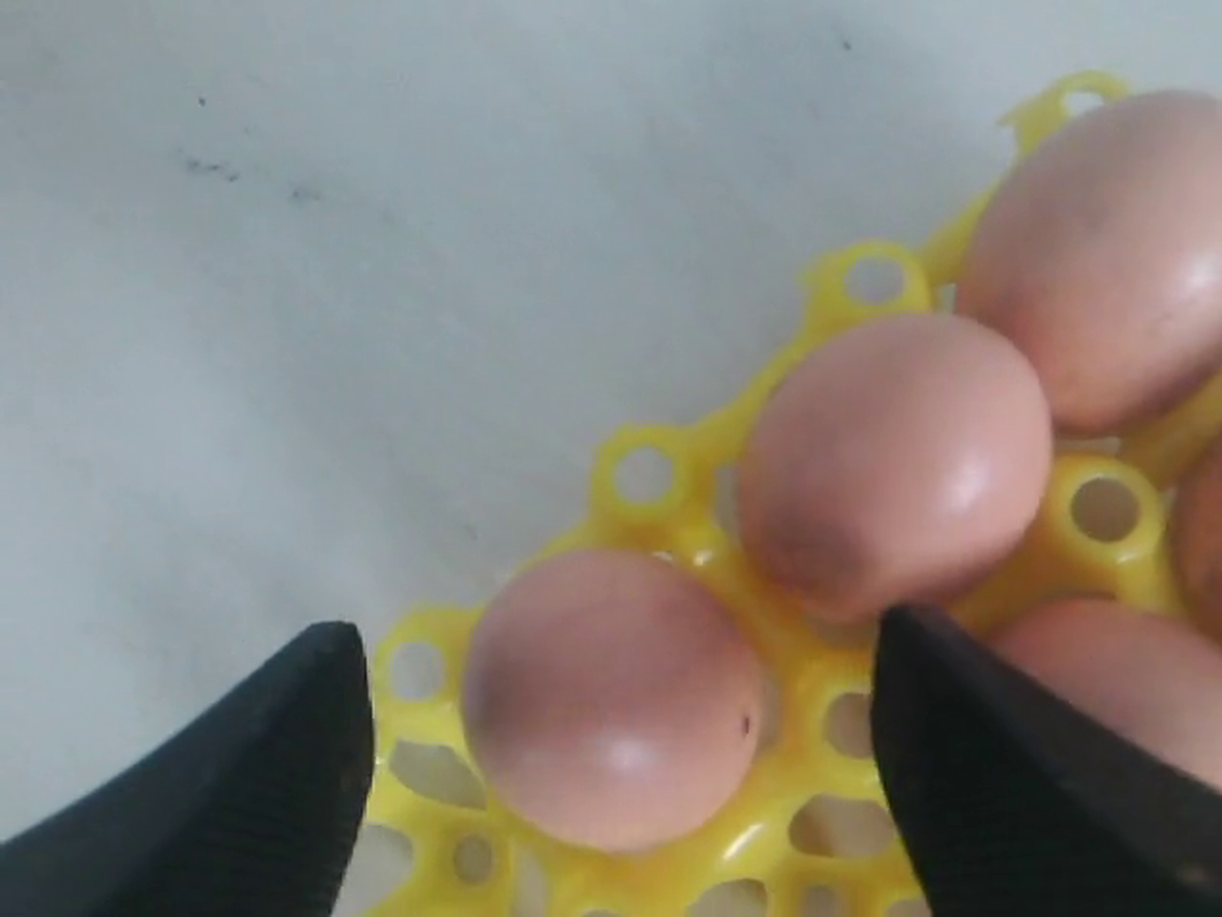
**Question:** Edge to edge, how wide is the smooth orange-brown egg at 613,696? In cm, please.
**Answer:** 4.1cm

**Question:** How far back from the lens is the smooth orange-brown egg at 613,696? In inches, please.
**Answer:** 4.8in

